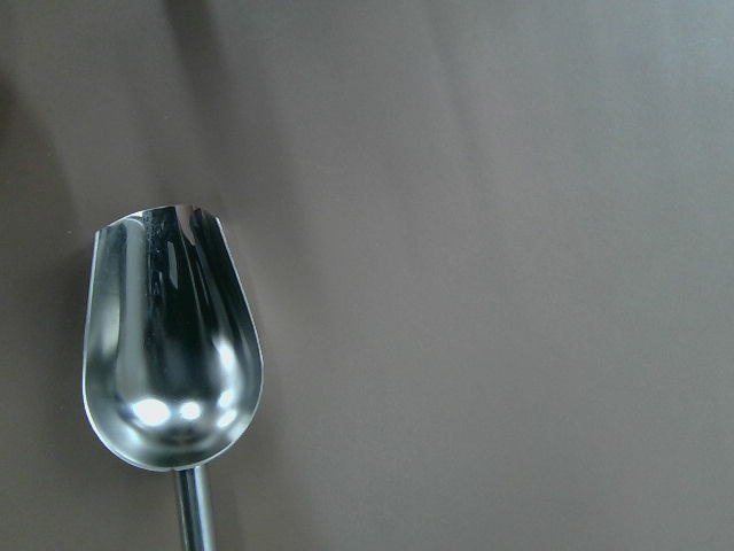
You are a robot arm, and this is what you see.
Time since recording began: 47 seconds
How far is the surface at (411, 172) from me, looking through this camera?
approx. 33.3cm

what depth is the surface at (323, 365) at
approx. 33.7cm

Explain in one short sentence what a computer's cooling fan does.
It moves air to carry heat away from the computer's parts.

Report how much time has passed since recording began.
47 seconds have passed since recording began.

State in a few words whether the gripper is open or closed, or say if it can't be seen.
No gripper is visible

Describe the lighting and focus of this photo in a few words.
Dim, slightly soft, with bright reflections

Looking at this photo, what's the depth of the metal scoop at (173, 346)?
approx. 30.9cm

The surface at (451, 109) from the metal scoop at (173, 346), distance?
approx. 22.1cm

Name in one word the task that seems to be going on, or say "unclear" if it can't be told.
Unclear

